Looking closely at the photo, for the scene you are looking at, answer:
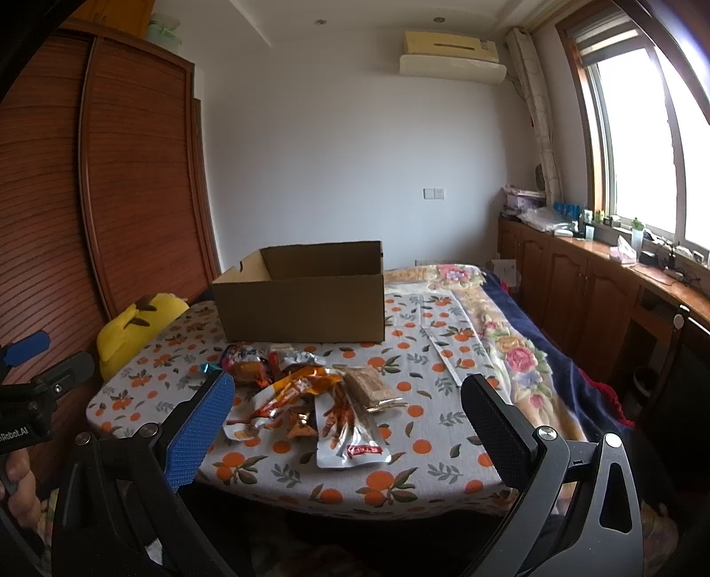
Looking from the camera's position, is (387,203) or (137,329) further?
(387,203)

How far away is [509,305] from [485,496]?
3.404ft

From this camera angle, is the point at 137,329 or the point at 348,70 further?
the point at 348,70

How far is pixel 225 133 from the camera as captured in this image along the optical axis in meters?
1.925

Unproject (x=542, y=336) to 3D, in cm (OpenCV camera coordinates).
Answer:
(72.4, 15.7, 82.1)

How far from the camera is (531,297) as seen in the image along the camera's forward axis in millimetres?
1629

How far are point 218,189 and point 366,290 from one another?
2.291 m

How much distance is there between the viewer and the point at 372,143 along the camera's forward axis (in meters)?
1.917

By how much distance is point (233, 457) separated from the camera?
0.250 metres

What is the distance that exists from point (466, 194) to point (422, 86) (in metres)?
0.980

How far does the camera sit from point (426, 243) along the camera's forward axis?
7.213 feet

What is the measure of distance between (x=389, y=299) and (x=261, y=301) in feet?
0.962

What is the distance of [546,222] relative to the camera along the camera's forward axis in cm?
142.1

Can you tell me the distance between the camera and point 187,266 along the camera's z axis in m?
1.163

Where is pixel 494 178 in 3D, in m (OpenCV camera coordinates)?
(1.226, -0.968, 1.908)

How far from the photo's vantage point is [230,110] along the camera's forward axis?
6.025ft

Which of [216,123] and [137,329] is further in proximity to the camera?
[216,123]
